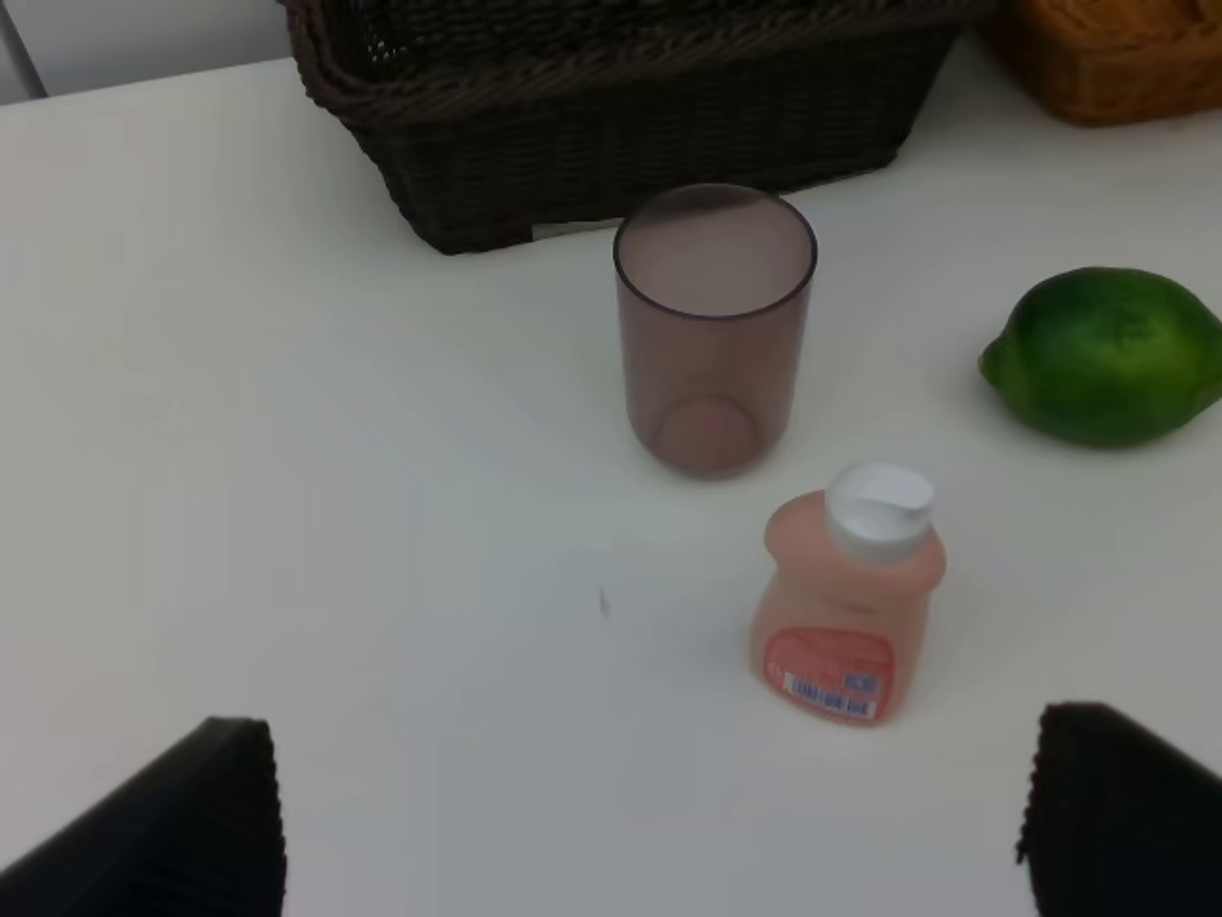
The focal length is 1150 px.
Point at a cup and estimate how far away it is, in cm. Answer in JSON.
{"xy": [715, 325], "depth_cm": 37.3}
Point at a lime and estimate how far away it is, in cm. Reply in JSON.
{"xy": [1108, 356], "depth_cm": 42.1}
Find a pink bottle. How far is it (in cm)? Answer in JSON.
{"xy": [850, 602], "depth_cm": 33.1}
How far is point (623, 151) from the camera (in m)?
0.51
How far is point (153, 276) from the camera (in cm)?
54.5
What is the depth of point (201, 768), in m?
0.10
